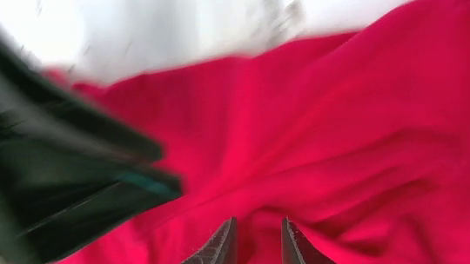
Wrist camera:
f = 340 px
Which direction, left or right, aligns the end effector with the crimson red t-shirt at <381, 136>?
right
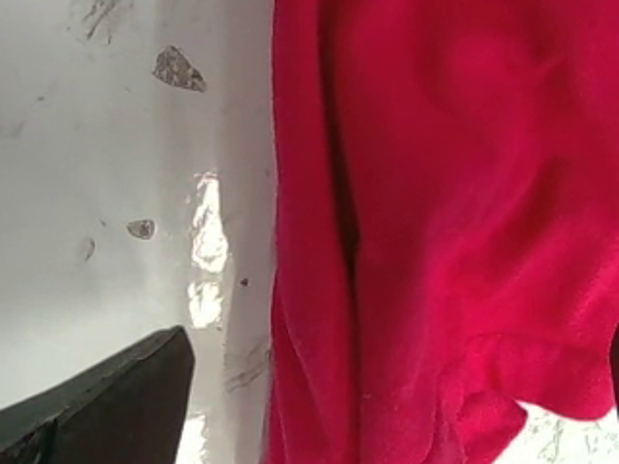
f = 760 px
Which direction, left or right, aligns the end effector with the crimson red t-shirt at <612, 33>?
right
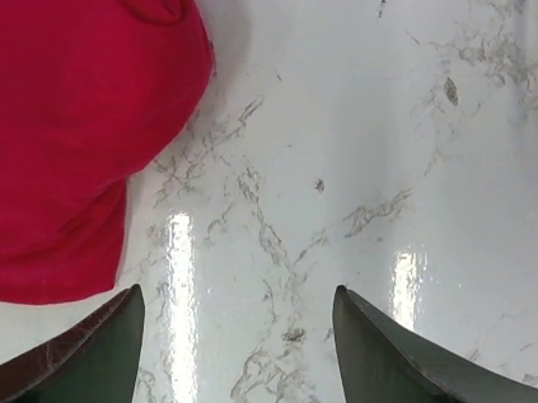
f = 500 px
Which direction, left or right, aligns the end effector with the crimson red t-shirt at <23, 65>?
left
